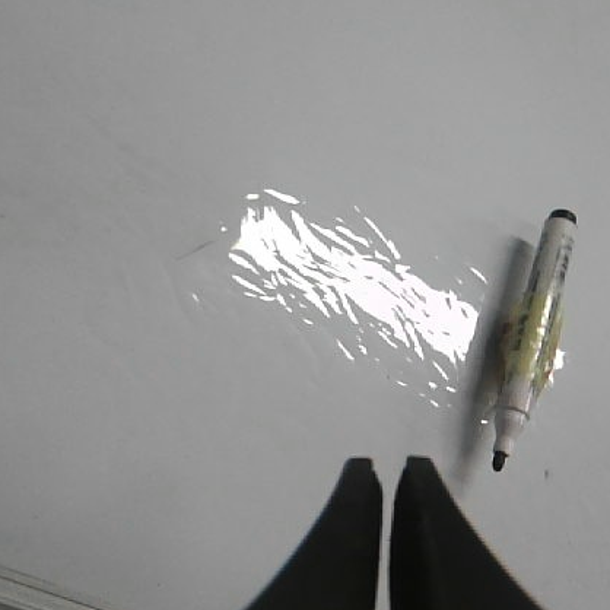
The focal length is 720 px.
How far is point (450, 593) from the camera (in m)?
0.076
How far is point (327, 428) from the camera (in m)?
0.262
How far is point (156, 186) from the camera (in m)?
0.260
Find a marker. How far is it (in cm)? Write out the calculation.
Pixel: (531, 337)
Opposite edges: (505, 335), (557, 345)
Apparent span = sqrt((557 - 505)^2 + (345 - 335)^2) = 53 px
True span ≈ 2.3 cm
Distance from the camera = focal length * true span / apparent span = 720 * 2.3 / 53 = 31.2 cm
